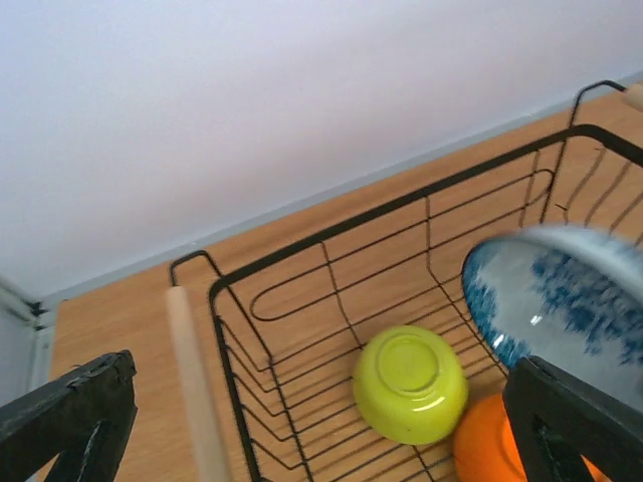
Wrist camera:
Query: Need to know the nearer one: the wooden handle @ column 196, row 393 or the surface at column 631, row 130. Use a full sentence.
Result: Depth-wise, of the wooden handle @ column 196, row 393 and the surface at column 631, row 130, the nearer is the wooden handle @ column 196, row 393.
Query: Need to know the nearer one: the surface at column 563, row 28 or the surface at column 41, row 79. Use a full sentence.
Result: Depth-wise, of the surface at column 563, row 28 and the surface at column 41, row 79, the nearer is the surface at column 41, row 79.
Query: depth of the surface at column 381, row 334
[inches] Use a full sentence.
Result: The distance from the camera to the surface at column 381, row 334 is 15.3 inches.
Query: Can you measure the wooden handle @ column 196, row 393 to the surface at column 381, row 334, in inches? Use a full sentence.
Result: The vector from the wooden handle @ column 196, row 393 to the surface at column 381, row 334 has a length of 7.8 inches.
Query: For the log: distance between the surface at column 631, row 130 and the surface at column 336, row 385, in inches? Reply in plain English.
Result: Straight-line distance, the surface at column 631, row 130 to the surface at column 336, row 385: 23.2 inches.
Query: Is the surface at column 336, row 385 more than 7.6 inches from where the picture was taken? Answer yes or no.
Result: Yes.
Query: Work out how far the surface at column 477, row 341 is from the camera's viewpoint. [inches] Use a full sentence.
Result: The distance between the camera and the surface at column 477, row 341 comes out to 17.0 inches.
